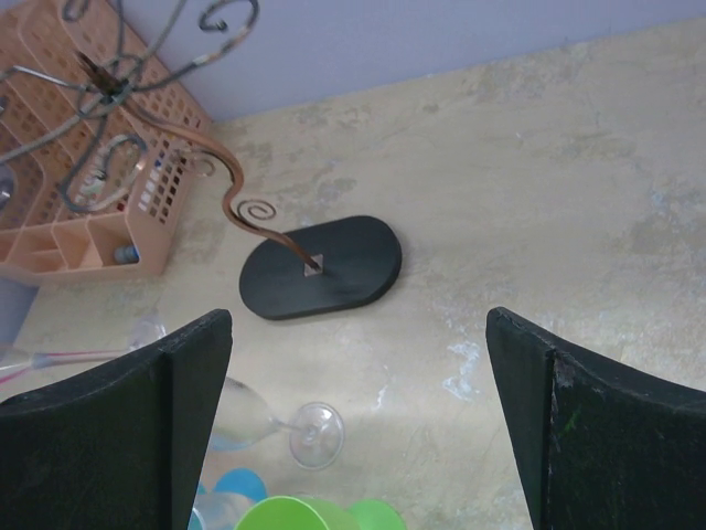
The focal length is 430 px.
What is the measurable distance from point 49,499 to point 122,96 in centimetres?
28.4

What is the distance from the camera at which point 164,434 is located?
0.100m

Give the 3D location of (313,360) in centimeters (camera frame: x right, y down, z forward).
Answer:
(-5.5, 10.5, 50.8)

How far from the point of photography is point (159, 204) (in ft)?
2.214

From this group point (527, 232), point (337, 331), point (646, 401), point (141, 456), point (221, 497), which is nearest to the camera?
point (646, 401)

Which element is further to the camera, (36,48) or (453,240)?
(36,48)

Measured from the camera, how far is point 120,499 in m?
0.082

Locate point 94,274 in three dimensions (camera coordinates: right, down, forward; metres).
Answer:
(-0.428, 0.005, 0.690)

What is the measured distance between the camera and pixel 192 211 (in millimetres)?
707

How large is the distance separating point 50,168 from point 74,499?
34.71 inches

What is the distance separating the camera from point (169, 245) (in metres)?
0.687

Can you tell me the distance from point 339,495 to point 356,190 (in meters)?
0.374

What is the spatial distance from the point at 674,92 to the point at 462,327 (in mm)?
364

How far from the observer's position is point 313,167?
2.126ft

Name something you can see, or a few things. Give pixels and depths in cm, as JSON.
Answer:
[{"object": "table", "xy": [359, 425], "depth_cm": 45.6}]

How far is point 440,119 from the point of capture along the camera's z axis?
598mm

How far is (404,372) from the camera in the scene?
463 mm

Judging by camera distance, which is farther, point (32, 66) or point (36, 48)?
point (32, 66)
